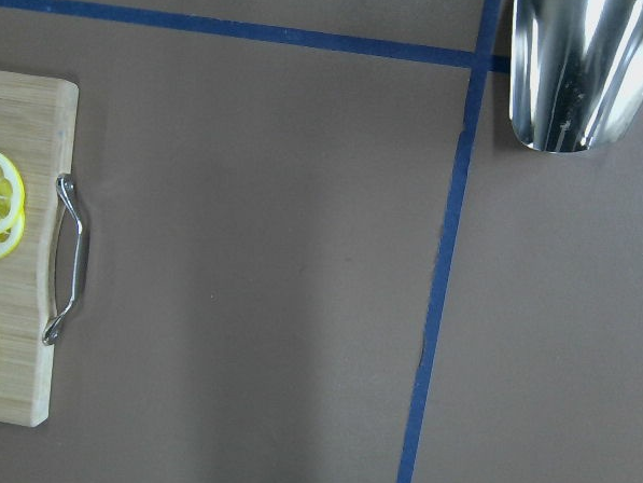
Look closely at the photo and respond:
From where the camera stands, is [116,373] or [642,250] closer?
[642,250]

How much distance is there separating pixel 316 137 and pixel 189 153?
0.086 meters

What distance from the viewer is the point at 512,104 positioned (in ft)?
0.999

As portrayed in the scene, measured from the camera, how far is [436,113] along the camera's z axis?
319 mm

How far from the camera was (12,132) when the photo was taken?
0.326m

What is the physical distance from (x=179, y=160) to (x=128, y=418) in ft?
0.618

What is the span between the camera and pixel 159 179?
339 mm

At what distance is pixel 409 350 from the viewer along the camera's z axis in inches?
13.24

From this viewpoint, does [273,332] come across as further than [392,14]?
Yes

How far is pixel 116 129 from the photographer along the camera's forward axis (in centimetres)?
33.8

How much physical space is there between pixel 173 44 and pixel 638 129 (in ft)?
0.990

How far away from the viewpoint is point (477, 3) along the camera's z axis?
0.310 m

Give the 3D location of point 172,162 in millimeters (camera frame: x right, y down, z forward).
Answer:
(-100, -53, 337)

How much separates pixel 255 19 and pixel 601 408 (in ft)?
1.122

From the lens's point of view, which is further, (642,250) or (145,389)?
(145,389)

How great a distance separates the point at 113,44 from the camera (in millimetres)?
333

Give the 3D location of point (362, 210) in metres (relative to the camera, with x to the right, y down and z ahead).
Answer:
(0.027, -0.020, 0.330)

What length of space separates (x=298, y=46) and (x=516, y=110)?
0.467ft

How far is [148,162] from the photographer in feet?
1.110

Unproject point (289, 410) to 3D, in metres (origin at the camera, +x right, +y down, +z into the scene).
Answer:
(-0.023, 0.118, 0.348)

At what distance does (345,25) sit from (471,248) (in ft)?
0.542
